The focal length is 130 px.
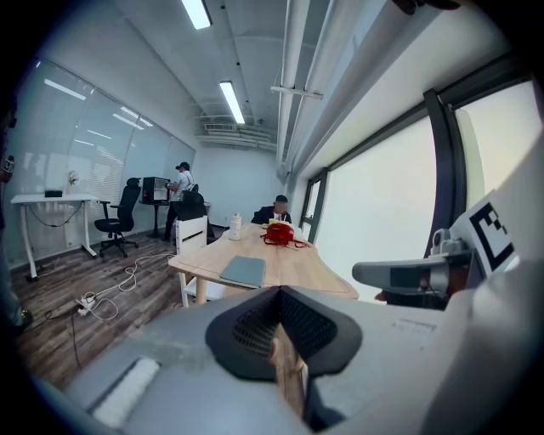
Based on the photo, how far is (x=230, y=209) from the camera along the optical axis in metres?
3.748

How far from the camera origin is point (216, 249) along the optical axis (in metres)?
0.644

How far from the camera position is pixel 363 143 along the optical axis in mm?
910

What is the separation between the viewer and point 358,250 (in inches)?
37.85

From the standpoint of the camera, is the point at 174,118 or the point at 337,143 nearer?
the point at 337,143

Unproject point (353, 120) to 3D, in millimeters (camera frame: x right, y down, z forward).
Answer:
(566, -728, 704)

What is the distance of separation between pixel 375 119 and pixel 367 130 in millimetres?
145

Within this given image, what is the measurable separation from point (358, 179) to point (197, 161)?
173.24 inches

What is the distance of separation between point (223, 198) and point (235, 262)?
3584 millimetres

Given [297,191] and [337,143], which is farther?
[297,191]

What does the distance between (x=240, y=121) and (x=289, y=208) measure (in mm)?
2283

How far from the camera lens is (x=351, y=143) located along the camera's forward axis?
1001 millimetres

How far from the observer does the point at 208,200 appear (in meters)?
3.716

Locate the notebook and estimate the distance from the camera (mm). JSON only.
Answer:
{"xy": [243, 270], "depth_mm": 474}

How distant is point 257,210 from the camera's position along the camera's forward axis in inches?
147.76

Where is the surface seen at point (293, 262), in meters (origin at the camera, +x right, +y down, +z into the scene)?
(0.101, 0.232, 0.671)

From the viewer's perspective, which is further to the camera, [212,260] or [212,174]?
[212,174]
